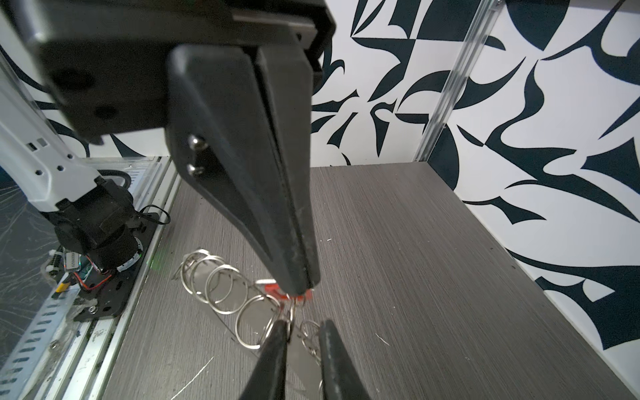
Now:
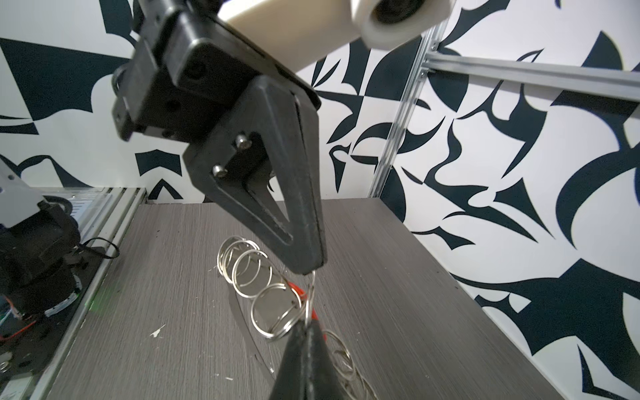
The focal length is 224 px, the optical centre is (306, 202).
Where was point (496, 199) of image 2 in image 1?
[586, 166]
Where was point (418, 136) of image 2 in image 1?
[483, 86]
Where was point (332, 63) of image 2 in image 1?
[377, 1]
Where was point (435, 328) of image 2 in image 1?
[482, 310]
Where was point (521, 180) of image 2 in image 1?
[630, 141]
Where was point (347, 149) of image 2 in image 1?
[392, 107]
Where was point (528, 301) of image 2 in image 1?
[610, 291]
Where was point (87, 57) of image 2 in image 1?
hidden
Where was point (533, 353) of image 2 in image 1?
[606, 347]
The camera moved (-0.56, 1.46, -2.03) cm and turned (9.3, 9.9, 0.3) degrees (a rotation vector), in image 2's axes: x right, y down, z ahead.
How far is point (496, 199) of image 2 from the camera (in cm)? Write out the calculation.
Match in image 1: (586, 166)
Lens distortion: small
Without the rotation = (586, 166) rotated by (-9.3, -9.9, -0.3) degrees = (501, 205)
Disparity in y = 205 - 199 = 6 px, too small to triangulate
Depth by eye: about 48.0 cm
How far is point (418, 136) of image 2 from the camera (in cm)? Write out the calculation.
Match in image 1: (483, 86)
Lens distortion: small, but non-square pixels can throw off triangulation
Depth by eye: about 66.7 cm
